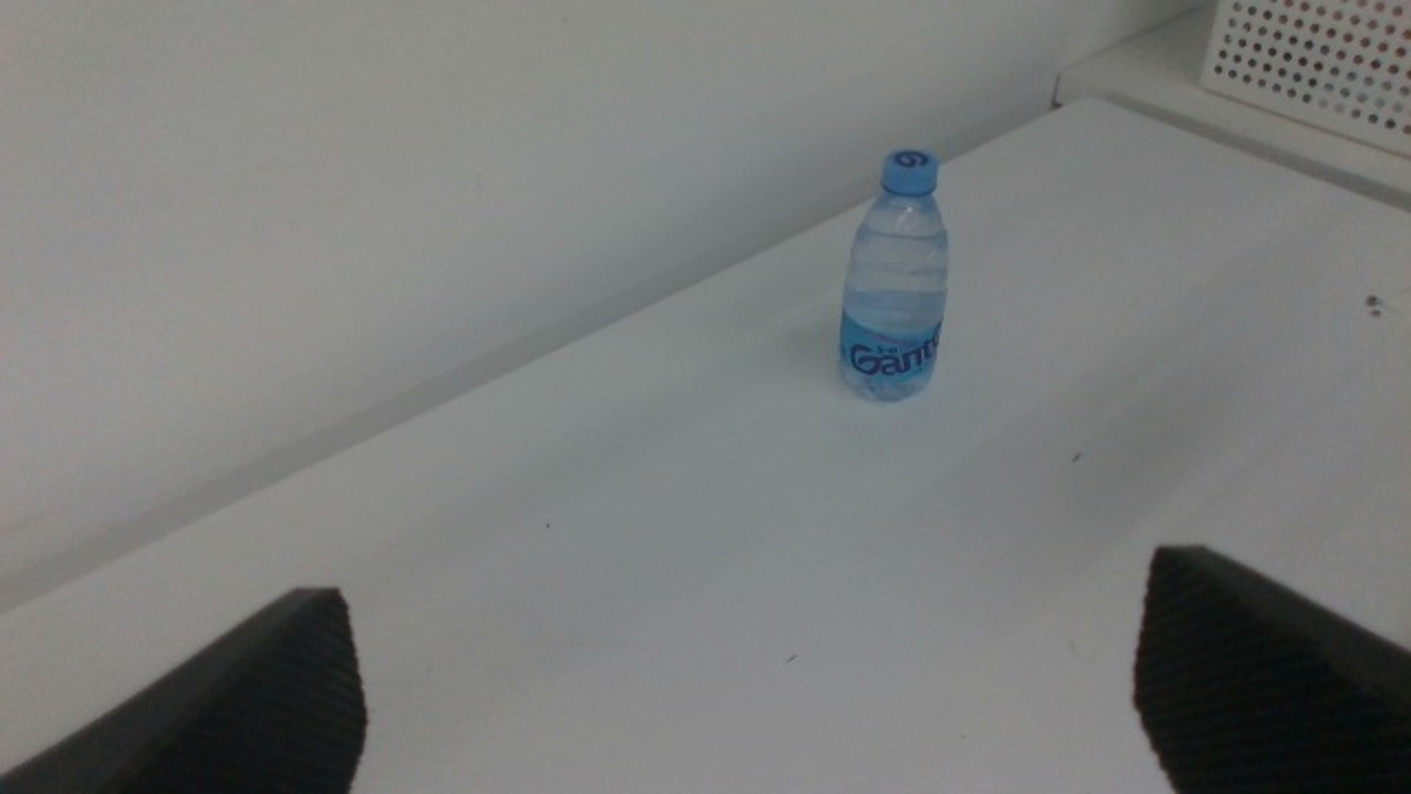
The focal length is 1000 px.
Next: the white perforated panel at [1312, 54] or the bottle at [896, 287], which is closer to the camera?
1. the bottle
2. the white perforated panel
1.
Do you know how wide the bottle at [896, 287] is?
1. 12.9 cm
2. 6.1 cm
2.
